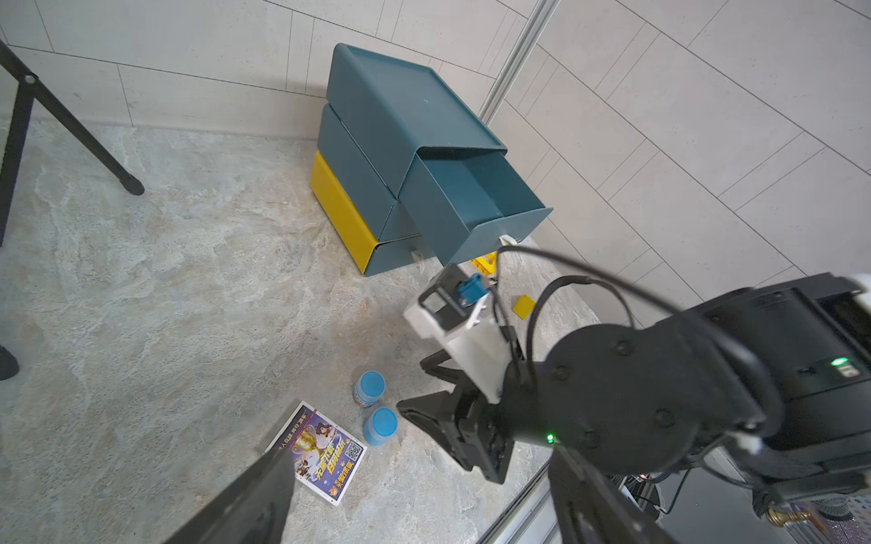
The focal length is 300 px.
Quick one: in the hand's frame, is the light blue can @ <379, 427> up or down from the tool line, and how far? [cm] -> Down 19.4 centimeters
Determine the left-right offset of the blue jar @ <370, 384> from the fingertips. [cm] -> Left 6.4 centimeters
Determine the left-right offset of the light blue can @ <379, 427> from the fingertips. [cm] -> Left 5.1 centimeters
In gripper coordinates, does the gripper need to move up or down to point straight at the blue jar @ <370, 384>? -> Down
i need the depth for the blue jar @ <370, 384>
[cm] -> 34.7 centimeters
